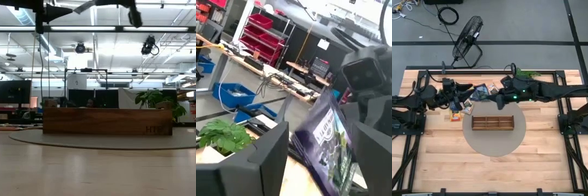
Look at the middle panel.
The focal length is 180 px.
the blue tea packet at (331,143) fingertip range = 4 cm
